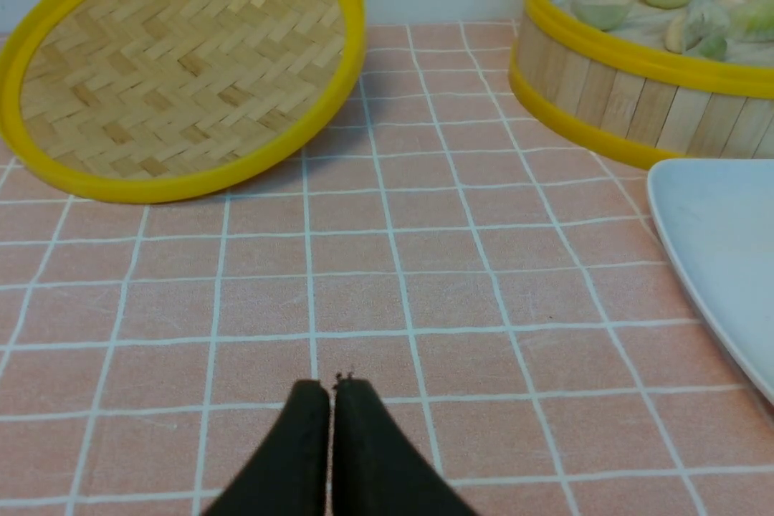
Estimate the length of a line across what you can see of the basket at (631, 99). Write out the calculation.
Actual size ≈ 7.1 cm
Opposite edges: (624, 162), (658, 48)
Size in pixels = √((658 − 624)² + (162 − 48)²) = 119 px
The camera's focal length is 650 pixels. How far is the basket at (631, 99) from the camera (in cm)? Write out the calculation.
Distance from the camera = focal length × actual size ÷ size in pixels = 650 × 7.1 ÷ 119 = 38.8 cm
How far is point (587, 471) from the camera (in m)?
0.259
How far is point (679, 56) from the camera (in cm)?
37.0
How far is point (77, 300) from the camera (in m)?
0.330
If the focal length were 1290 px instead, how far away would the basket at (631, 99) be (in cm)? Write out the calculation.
Distance from the camera = focal length × actual size ÷ size in pixels = 1290 × 7.1 ÷ 119 = 77.0 cm
